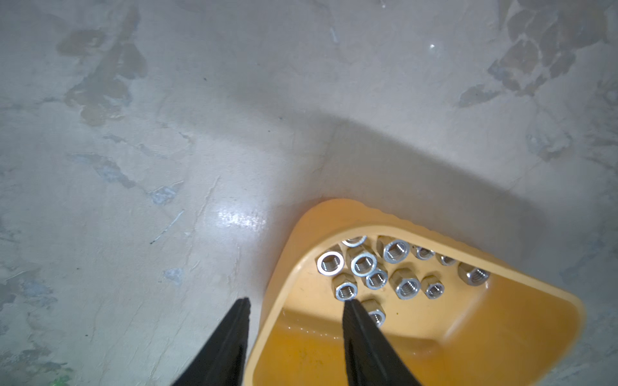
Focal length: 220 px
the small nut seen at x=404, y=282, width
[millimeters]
23 mm

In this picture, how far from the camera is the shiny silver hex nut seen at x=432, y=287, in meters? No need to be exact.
0.21 m

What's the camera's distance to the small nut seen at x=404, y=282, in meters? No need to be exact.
0.20 m

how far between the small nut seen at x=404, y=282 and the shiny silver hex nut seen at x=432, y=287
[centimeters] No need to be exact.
4 cm

